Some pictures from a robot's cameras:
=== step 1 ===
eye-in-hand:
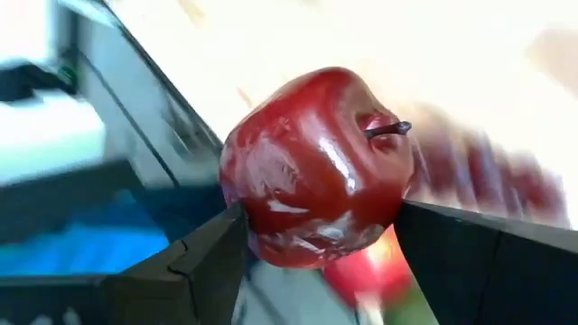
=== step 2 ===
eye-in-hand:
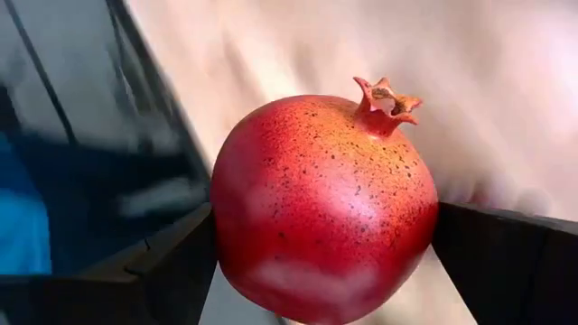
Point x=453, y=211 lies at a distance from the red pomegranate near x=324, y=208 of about 0.042 m.
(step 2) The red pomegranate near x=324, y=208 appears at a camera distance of 0.078 m.
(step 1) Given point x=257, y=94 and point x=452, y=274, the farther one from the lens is point x=257, y=94.
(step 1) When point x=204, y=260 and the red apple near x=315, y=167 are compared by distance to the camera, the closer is point x=204, y=260.
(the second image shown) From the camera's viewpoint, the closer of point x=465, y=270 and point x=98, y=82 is point x=465, y=270.
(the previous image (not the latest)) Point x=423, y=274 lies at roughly 0.088 m from the camera.
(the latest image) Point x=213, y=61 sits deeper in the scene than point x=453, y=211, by 0.213 m.
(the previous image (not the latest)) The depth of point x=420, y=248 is 0.088 m.
